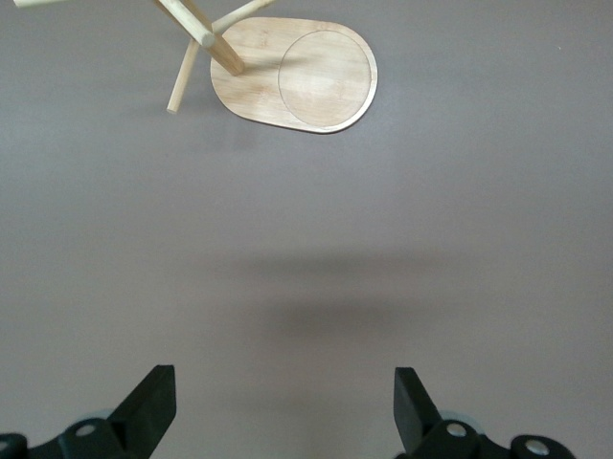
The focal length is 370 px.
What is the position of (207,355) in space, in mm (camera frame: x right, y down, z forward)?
(-153, 183, 555)

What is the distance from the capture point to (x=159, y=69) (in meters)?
0.501

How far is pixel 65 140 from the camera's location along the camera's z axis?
1.724ft

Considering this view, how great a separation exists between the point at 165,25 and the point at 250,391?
0.532m

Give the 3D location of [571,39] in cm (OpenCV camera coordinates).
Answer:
(32.0, -23.8, 45.1)

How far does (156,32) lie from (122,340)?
44.9 centimetres

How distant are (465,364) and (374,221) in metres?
0.243

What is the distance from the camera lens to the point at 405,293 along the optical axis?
51.5cm

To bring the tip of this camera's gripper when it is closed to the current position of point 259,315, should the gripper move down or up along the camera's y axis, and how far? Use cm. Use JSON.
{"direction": "down", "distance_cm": 5.6}

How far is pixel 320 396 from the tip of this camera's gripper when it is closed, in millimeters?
426

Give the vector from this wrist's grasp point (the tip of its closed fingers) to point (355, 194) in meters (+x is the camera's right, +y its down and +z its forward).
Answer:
(0.073, -0.115, 0.337)

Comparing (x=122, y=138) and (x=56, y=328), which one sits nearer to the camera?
(x=122, y=138)

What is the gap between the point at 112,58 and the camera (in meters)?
0.504

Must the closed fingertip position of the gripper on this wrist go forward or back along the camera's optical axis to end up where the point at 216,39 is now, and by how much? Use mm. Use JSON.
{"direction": "forward", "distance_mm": 218}

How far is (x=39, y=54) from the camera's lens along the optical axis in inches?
20.12

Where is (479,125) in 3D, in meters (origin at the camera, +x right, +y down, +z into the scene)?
(0.219, -0.139, 0.475)

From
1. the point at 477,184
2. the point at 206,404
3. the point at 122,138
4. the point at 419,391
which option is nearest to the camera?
the point at 419,391

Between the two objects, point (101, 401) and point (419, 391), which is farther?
point (101, 401)

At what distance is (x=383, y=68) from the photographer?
1.561ft

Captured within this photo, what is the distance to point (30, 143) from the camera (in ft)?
1.741

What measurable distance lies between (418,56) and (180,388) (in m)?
0.582

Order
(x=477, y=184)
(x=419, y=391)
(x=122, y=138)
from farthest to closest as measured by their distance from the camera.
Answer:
(x=122, y=138) > (x=477, y=184) > (x=419, y=391)

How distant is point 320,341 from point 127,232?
32.2 centimetres

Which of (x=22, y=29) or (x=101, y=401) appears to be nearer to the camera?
(x=22, y=29)

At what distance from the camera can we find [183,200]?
524mm

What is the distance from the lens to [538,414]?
52.4 cm

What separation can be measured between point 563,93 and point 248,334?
527 millimetres
